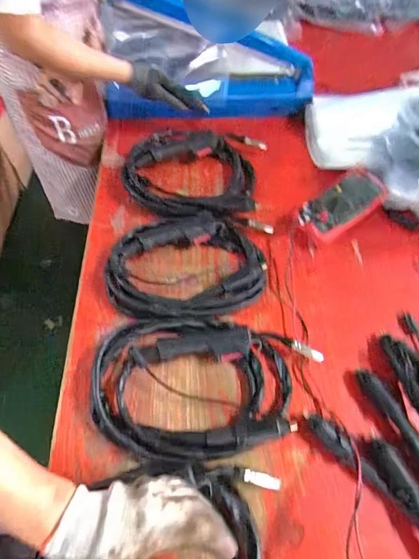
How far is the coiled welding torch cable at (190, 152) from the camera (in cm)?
80.4
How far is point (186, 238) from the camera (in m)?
0.66
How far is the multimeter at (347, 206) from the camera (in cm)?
74.6
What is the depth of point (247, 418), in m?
0.55
